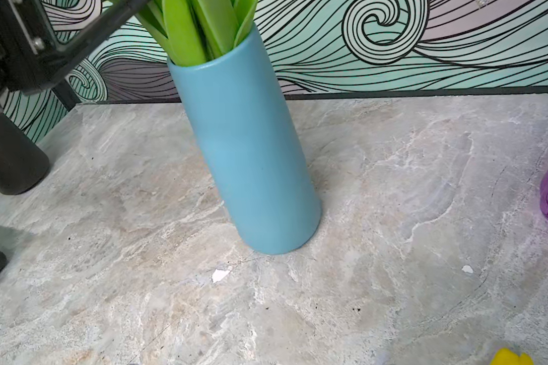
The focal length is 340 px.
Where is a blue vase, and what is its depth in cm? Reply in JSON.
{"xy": [230, 93], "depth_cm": 25.6}
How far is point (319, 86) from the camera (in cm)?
58.2
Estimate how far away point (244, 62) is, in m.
0.246
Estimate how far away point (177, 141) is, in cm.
59.5
